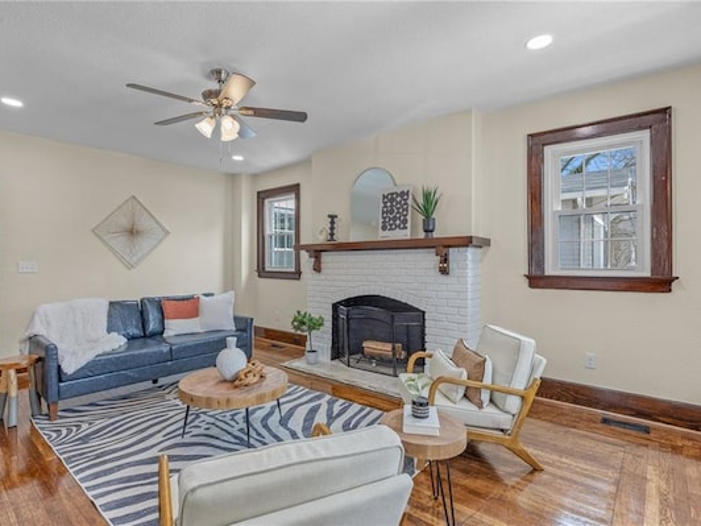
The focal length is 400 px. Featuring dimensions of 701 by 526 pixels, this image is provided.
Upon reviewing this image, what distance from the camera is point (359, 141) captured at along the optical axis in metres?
4.74

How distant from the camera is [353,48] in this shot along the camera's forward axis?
2674 millimetres

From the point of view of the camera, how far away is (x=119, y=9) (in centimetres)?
215

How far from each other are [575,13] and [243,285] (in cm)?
532

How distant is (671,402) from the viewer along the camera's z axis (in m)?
3.23

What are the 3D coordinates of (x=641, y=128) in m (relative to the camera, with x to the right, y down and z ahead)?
(2.29, -1.07, 3.32)

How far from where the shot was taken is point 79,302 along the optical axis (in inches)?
145

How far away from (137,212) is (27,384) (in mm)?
2409

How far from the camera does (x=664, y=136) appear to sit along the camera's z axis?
3216 mm

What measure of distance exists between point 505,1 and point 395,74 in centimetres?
97

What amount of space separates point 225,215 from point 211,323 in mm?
2541

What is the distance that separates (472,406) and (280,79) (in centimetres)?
272

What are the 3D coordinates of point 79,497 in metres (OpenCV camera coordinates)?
(-1.45, 1.26, 2.02)

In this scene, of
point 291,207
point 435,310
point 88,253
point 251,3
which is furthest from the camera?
point 291,207

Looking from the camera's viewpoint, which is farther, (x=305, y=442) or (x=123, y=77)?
(x=123, y=77)

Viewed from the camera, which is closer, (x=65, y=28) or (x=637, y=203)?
(x=65, y=28)

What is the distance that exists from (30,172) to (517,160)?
5.26m

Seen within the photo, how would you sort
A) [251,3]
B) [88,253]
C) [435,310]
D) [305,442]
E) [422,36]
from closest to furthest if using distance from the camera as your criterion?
[305,442]
[251,3]
[422,36]
[435,310]
[88,253]

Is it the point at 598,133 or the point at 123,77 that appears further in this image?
the point at 598,133

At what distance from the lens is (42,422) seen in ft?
9.63

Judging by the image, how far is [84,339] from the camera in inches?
139

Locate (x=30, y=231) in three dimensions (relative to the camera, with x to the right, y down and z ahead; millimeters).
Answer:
(-3687, -365, 4302)

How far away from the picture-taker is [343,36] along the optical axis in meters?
2.53
